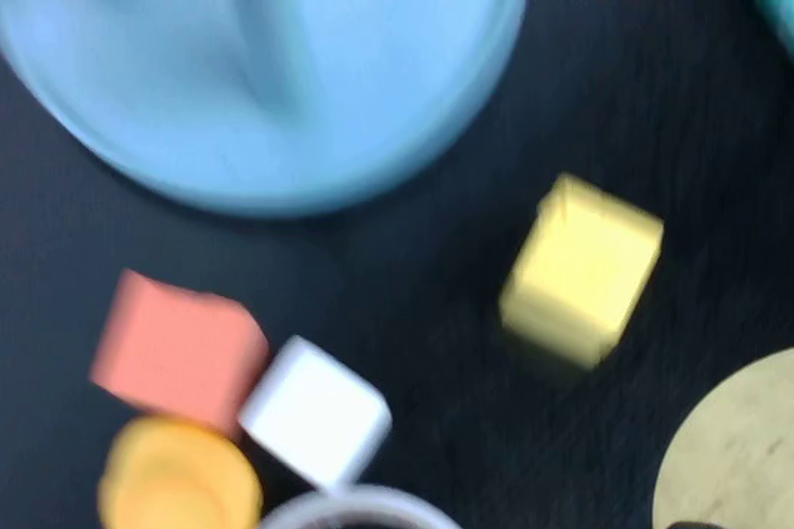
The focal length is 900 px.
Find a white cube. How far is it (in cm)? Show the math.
Position in the image: (314, 415)
Opposite edges: (284, 464), (350, 369)
Size in the image = sqrt((350 - 284)^2 + (464 - 369)^2) = 116 px
True size: about 3.8 cm
Distance = focal length * true size / size in the image = 900 * 3.8 / 116 = 29.5 cm
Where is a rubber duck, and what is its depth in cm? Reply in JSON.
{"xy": [181, 495], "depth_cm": 28.0}
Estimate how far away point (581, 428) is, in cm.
31.5
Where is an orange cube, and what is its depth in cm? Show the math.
Position in the image: (175, 347)
Opposite edges: (165, 410), (200, 294)
Size in the image = sqrt((200 - 165)^2 + (410 - 294)^2) = 121 px
True size: about 4.0 cm
Distance = focal length * true size / size in the image = 900 * 4.0 / 121 = 29.8 cm
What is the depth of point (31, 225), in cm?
33.0
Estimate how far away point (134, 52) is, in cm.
33.6
